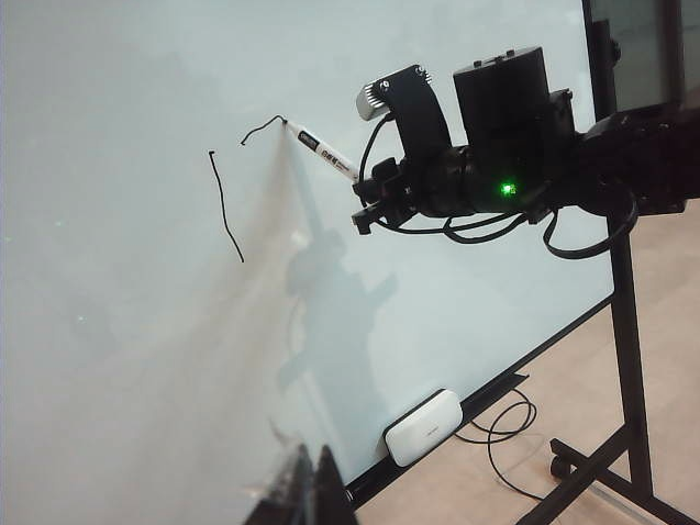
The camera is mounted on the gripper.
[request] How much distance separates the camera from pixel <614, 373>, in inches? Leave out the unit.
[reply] 66
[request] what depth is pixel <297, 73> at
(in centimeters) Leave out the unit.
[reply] 56
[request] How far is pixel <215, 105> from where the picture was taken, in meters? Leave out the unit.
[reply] 0.52
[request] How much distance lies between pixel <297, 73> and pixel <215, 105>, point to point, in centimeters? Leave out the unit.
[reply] 10
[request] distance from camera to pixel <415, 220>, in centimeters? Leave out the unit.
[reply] 68
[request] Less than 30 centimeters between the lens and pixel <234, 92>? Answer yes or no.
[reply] no
